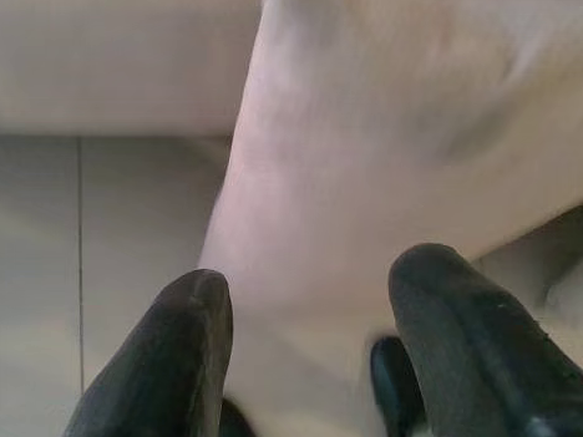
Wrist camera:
Find the distance between the spot at (412, 345) and the camera. I need it in inches.
Answer:
about 3.6 inches
Which one is less deep in the scene, the spot at (181, 324) or the spot at (270, 138)?
Answer:
the spot at (181, 324)
Determine whether the spot at (77, 76) is positioned farther from the camera than the spot at (356, 377). Answer yes or no.
Answer:
no
Which of the spot at (130, 10) and the spot at (402, 427) is the camera farther from?
Answer:
the spot at (402, 427)
How much distance lies between the spot at (130, 10) and the spot at (181, 324), point to point (inches)?
Answer:
about 10.7 inches
